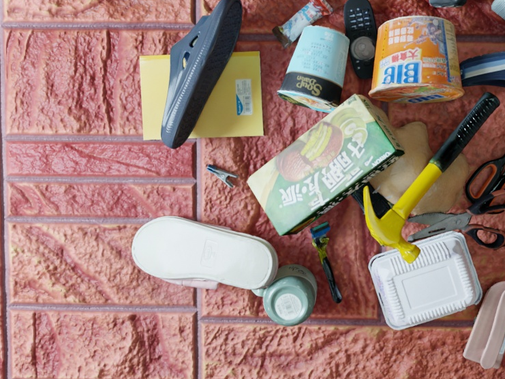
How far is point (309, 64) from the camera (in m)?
0.959
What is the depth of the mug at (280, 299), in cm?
103.3
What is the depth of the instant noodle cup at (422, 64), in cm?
99.0
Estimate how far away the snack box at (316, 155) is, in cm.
100.4
